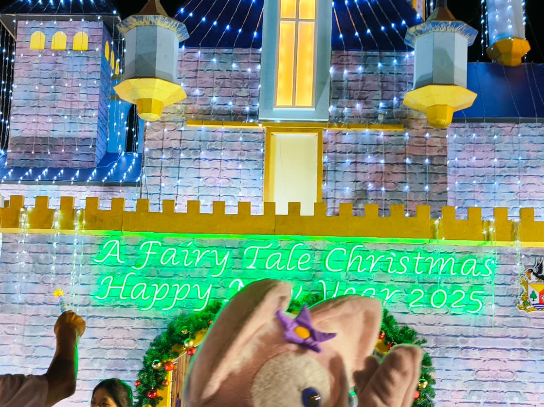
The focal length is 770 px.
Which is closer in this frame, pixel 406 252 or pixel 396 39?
pixel 406 252

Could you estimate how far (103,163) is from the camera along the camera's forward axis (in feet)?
57.7

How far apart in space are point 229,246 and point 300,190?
1.97 metres

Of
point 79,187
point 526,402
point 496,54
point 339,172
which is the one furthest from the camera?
point 496,54

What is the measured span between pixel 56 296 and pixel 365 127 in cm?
471

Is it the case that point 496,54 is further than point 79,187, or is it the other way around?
point 496,54

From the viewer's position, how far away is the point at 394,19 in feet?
38.7

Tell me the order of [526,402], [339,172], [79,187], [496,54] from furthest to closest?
[496,54], [79,187], [339,172], [526,402]

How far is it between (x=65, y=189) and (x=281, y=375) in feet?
48.9

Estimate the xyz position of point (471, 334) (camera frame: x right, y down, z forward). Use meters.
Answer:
(2.24, 1.47, 8.54)

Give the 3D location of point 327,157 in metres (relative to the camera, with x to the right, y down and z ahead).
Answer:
(0.76, -0.62, 10.63)

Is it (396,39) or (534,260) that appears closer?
(534,260)

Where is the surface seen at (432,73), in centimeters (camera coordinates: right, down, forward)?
(213, -171, 1035)

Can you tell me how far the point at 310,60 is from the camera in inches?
431

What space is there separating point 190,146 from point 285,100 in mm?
1445

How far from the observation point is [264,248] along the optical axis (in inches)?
348

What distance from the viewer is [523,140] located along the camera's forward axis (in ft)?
51.9

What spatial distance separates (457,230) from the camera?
8776 millimetres

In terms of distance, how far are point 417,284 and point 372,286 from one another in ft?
1.69

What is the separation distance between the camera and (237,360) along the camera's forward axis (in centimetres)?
229

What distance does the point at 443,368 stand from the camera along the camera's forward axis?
8457mm

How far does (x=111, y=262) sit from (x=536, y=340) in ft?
15.9

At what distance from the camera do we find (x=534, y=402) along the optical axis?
27.2ft
